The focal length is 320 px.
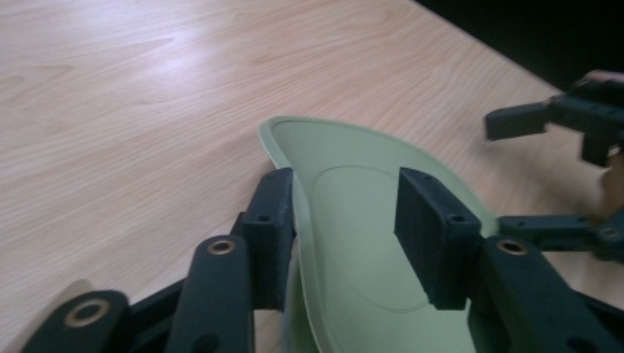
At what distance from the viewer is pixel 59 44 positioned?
0.687 feet

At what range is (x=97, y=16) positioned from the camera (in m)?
0.236

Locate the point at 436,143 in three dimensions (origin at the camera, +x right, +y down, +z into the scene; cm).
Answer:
(9.7, -2.6, 24.8)

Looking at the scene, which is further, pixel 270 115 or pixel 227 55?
pixel 227 55

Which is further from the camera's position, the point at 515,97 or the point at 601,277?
the point at 515,97

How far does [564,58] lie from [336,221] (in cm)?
60.2

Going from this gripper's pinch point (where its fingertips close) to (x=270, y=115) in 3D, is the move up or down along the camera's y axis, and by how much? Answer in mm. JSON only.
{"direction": "up", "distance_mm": 50}

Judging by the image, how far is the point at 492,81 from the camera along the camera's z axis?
335 mm

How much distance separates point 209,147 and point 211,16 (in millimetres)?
149

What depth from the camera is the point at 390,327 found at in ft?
0.412

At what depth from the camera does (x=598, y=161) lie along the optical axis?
0.707 ft

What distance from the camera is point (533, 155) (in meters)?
0.274

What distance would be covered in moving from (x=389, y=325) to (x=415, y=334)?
0.012 metres

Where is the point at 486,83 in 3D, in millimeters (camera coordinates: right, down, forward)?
(181, -98, 331)

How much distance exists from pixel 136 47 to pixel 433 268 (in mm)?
246

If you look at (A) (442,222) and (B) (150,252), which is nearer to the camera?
(A) (442,222)

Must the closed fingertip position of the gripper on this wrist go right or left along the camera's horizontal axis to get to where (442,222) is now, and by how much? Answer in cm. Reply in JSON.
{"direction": "right", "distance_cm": 1.8}

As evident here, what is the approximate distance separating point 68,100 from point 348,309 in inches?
7.62

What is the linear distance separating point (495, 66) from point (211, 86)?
0.314 metres

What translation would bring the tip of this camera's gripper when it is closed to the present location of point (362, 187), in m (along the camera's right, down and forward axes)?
(0.018, -0.001, 0.064)

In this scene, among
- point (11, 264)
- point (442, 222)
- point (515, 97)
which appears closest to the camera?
point (442, 222)

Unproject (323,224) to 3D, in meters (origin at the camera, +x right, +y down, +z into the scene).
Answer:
(0.005, 0.023, 0.154)

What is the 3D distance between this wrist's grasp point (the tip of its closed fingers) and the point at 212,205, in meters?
0.084

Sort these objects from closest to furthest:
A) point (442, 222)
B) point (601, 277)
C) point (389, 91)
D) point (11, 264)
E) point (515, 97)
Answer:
point (442, 222) < point (11, 264) < point (601, 277) < point (389, 91) < point (515, 97)

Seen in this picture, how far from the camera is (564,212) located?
240 millimetres

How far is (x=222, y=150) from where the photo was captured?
19.2 cm

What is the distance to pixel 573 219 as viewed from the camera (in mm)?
167
